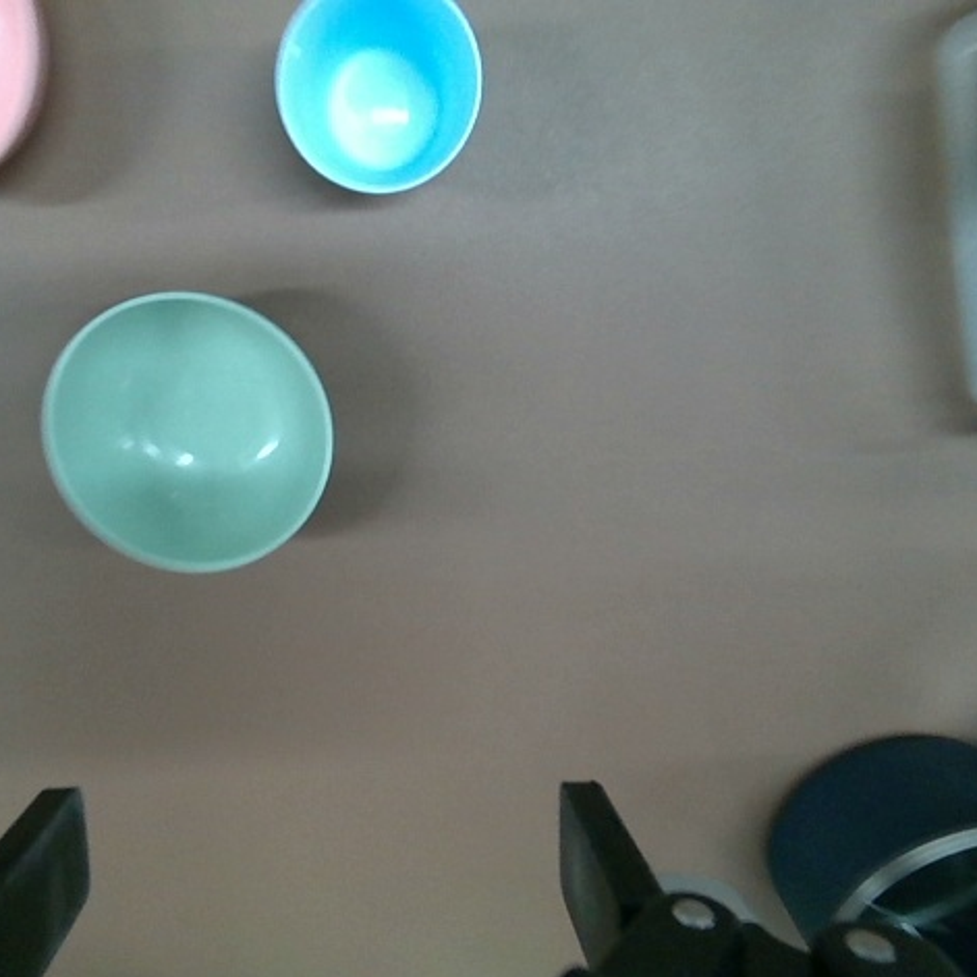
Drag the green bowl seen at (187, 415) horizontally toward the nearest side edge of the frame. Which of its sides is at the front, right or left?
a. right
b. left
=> b
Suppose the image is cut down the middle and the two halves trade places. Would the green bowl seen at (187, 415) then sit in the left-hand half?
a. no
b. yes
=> a
